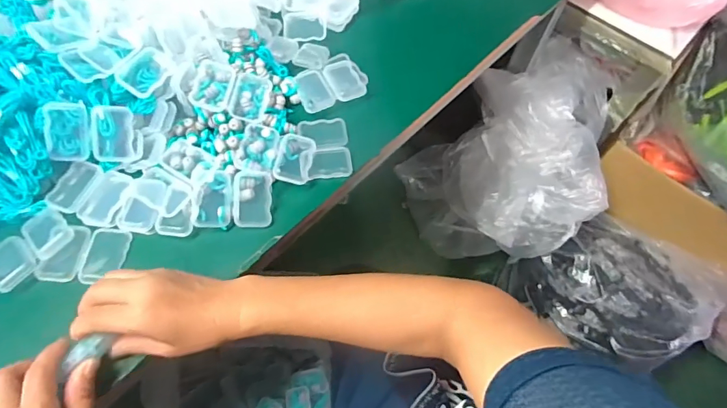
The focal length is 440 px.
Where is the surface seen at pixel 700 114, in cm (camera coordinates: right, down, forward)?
(60.5, -16.2, 79.4)

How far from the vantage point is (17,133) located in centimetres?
41.5

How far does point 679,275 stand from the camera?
37.29 inches

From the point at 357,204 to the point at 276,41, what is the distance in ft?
2.442

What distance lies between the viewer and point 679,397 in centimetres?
115.3

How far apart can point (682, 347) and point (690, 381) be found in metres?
0.427

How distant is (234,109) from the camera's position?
474 millimetres

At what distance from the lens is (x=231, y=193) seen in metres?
0.439

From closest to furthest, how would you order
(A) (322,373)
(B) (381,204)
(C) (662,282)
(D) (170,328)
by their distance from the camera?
(D) (170,328) → (A) (322,373) → (C) (662,282) → (B) (381,204)

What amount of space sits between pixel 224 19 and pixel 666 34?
67.9 cm

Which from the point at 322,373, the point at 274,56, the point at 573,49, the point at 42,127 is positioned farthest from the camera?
the point at 573,49

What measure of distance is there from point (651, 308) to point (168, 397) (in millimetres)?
854

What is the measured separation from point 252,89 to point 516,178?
1.956ft

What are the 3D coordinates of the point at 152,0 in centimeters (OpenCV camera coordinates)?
(-24.4, -23.5, 51.2)

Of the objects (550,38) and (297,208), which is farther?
(550,38)

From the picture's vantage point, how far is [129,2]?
0.503 meters

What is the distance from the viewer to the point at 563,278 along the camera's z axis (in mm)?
913

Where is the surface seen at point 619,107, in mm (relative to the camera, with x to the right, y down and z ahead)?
(470, -177, 813)

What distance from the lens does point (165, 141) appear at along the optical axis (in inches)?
18.05

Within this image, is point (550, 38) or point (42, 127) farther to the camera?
point (550, 38)

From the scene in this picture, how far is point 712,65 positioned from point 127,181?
0.922 m

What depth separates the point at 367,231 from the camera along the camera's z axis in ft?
4.160
